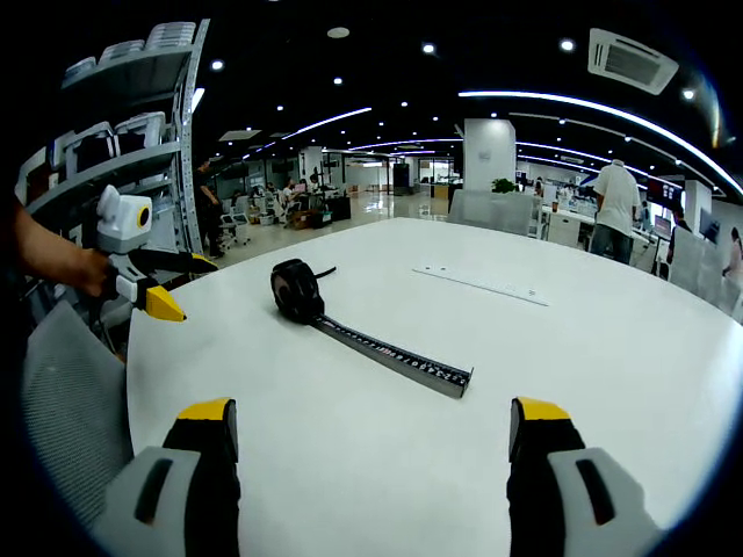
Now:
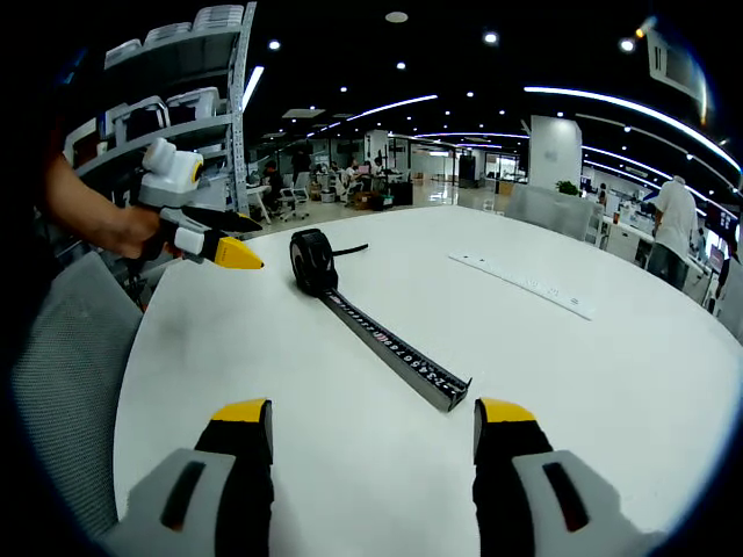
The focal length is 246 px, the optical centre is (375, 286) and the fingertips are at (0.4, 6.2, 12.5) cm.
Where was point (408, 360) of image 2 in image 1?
[415, 365]
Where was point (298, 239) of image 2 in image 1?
[282, 271]
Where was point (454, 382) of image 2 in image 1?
[459, 374]
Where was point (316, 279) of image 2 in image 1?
[304, 306]
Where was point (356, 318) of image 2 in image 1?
[355, 338]
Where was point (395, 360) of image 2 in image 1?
[403, 367]
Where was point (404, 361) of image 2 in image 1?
[412, 366]
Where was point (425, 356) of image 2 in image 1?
[429, 359]
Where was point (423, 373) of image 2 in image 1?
[431, 372]
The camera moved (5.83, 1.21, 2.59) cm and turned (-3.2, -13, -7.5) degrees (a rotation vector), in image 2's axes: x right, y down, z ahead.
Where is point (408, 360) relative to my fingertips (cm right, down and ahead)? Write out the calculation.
Same point in image 1: (415, 365)
Lens distortion: small
Without the rotation = (415, 365) rotated by (3.2, 13, 7.5) degrees = (464, 363)
Parallax in x = 464 - 408 = 56 px
Pixels from centre = 464 - 375 = 89 px
Depth = (focal length * move right - pixels from centre * move ahead) / parallax = (246 * 5.83 - 89 * 2.59) / 56 = (1434.18 - 230.51) / 56 = 1203.67 / 56 = 21.5 cm
Right of the camera ≈ 2.9 cm
Down from the camera ≈ 6.7 cm
Offset = (right, down, depth) - fingertips = (2.9, 6.7, 21.5) - (0.4, 6.2, 12.5) = (2.5, 0.5, 9.0) cm
Would the fingertips close on that exact spot? no
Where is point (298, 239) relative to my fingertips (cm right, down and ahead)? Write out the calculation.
Same point in image 1: (282, 271)
Lens distortion: small
Without the rotation = (282, 271) rotated by (3.2, 13, 7.5) degrees = (345, 250)
Parallax in x = 345 - 298 = 47 px
Pixels from centre = 345 - 375 = -30 px
Depth = (focal length * move right - pixels from centre * move ahead) / parallax = (246 * 5.83 - (-30) * 2.59) / 47 = (1434.18 - (-77.7)) / 47 = 1511.88 / 47 = 32.2 cm
Right of the camera ≈ -10.5 cm
Down from the camera ≈ -6.4 cm
Offset = (right, down, depth) - fingertips = (-10.5, -6.4, 32.2) - (0.4, 6.2, 12.5) = (-10.9, -12.6, 19.7) cm
Would the fingertips close on that exact spot? no
